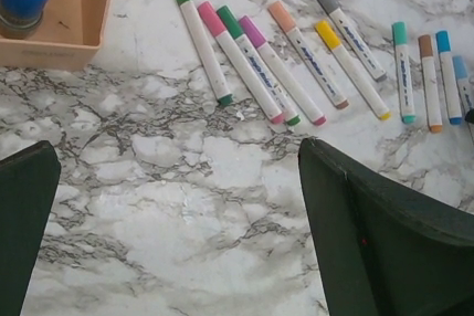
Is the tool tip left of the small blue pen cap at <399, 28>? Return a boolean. true
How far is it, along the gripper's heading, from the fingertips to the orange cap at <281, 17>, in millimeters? 242 mm
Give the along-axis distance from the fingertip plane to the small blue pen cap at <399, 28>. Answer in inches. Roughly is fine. 12 in
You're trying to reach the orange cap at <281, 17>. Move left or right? right
